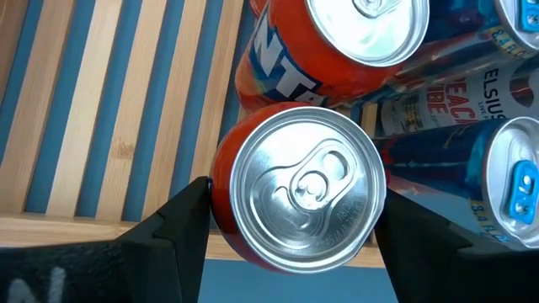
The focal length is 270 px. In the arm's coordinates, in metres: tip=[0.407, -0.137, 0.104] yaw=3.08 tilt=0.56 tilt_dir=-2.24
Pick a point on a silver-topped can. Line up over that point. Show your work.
Silver-topped can: at (298, 177)
Spot straight below the gripper: (301, 197)
Offset right in the picture ≈ -0.012 m
Offset up in the picture ≈ 0.008 m
Picture right, in the arm's axes = (cos(yaw), sin(yaw)) = (cos(3.08), sin(3.08)) = (-0.998, 0.062)
Picture up, in the arm's axes = (-sin(yaw), cos(yaw)) = (-0.062, -0.998)
Move = offset right × picture right + offset up × picture up = -0.012 × (-0.998, 0.062) + 0.008 × (-0.062, -0.998) = (0.011, -0.009) m
Goal = tip + move = (0.407, -0.137) + (0.011, -0.009) = (0.418, -0.146) m
Length of the move = √(0.011² + (-0.009)²) = 0.014 m
Lined up before moving (within 0.02 m)? 0.014 < 0.02, so yes
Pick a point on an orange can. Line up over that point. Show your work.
Orange can: at (328, 50)
Spot straight below the gripper: (301, 197)
Offset right in the picture ≈ 0.003 m
Offset up in the picture ≈ 0.054 m
Picture right, in the arm's axes = (cos(yaw), sin(yaw)) = (cos(3.08), sin(3.08)) = (-0.998, 0.062)
Picture up, in the arm's axes = (-sin(yaw), cos(yaw)) = (-0.062, -0.998)
Move = offset right × picture right + offset up × picture up = 0.003 × (-0.998, 0.062) + 0.054 × (-0.062, -0.998) = (-0.006, -0.054) m
Goal = tip + move = (0.407, -0.137) + (-0.006, -0.054) = (0.401, -0.191) m
Length of the move = √((-0.006)² + (-0.054)²) = 0.054 m
Lined up before moving (within 0.02 m)? 0.054 ≥ 0.02, so no
